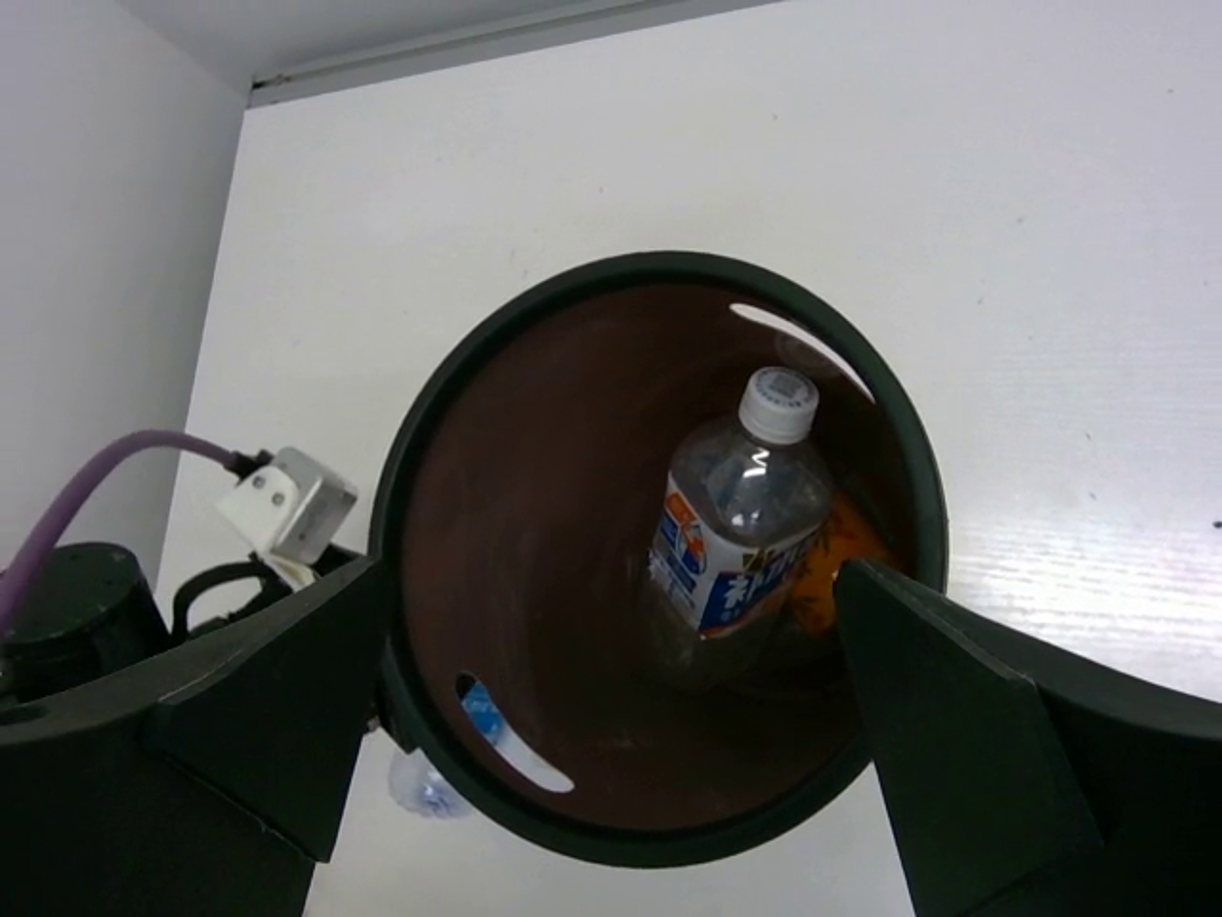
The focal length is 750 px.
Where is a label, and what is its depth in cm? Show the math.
Position in the image: (722, 583)
Edges: (654, 545), (787, 591)
Size in the image = √((787 - 654)² + (591 - 545)²) = 141 px
True size ≈ 6.7 cm
Distance from the camera = focal length · true size / size in the image = 750 · 6.7 / 141 = 35.6 cm
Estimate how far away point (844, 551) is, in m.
0.38
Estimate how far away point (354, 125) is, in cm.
67.3
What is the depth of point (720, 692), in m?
0.41
